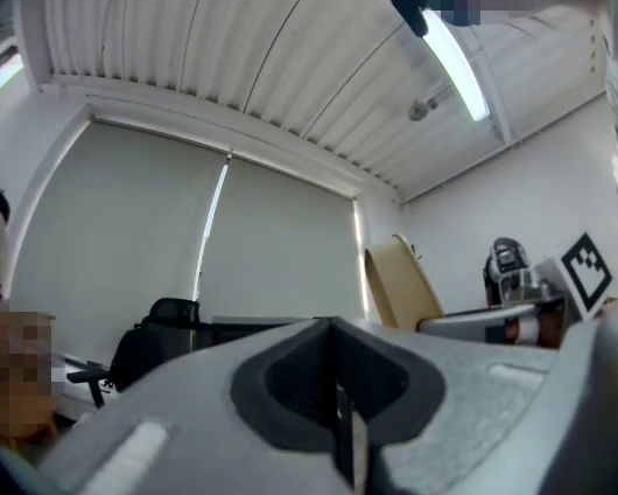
Can you tell how far the spot at pixel column 334, row 279 is from the camera?
A) 1.92 m
B) 0.44 m
C) 0.92 m
D) 3.99 m
A
Based on this photo, what's the distance between the spot at pixel column 473, row 196 and the spot at pixel column 420, row 251?
A) 0.63 m
B) 0.35 m
C) 0.19 m
D) 1.15 m
D
Which one is closer up, the spot at pixel column 473, row 196 or the spot at pixel column 422, row 214?
A) the spot at pixel column 473, row 196
B) the spot at pixel column 422, row 214
A
Depth ordering question: the spot at pixel column 292, row 153 in front of the spot at pixel column 420, row 251 relative to the camera?
A) Yes
B) No
A
Work out how far the spot at pixel column 422, row 214 is from the spot at pixel column 334, row 279.
A) 0.37 m
B) 0.64 m
C) 1.88 m
D) 1.09 m
C
I want to know how far the spot at pixel column 285, row 180 is from the camera.
A) 0.46 m
B) 1.93 m
C) 0.74 m
D) 1.20 m
B
